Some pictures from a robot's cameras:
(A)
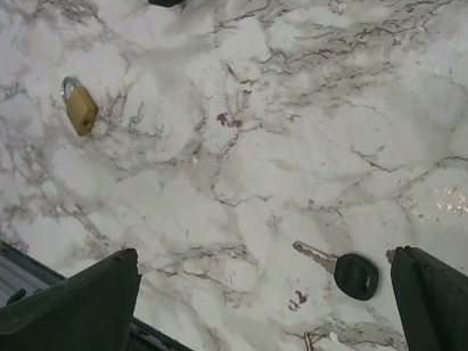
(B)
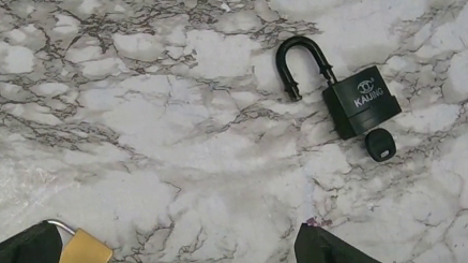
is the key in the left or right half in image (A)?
right
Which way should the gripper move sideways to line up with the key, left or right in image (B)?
right
